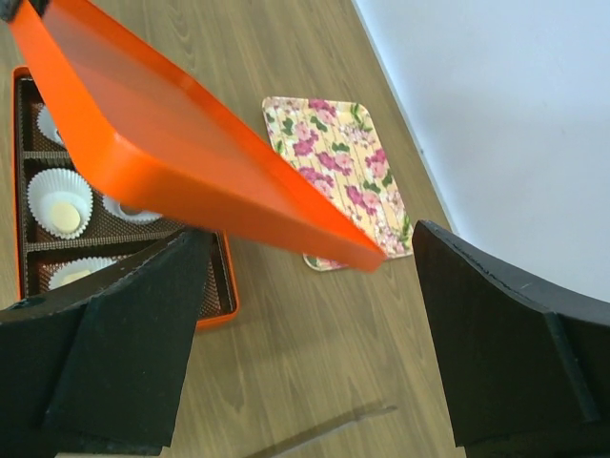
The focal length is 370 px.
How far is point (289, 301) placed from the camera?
0.497 m

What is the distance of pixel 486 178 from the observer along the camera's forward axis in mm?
643

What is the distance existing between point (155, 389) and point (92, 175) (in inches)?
2.51

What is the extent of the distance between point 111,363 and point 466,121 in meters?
0.702

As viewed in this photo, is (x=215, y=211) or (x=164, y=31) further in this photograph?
(x=164, y=31)

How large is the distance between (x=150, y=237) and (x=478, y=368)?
39.2 cm

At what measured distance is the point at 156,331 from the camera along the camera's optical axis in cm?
10.1

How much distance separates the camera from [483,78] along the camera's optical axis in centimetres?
62.4

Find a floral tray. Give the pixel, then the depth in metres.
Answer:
[338,157], 0.631 metres

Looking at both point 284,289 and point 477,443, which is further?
point 284,289

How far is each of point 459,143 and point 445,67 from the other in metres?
0.144

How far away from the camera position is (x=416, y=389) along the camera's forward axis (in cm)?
52.7

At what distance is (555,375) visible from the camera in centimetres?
6.8

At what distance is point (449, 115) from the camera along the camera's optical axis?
689 mm

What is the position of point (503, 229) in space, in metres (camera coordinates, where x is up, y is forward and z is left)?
(0.003, 0.629, -0.330)

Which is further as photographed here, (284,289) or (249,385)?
(284,289)

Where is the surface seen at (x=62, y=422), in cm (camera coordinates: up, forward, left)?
(-3.5, 6.7, 4.5)

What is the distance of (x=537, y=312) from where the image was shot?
7.2cm
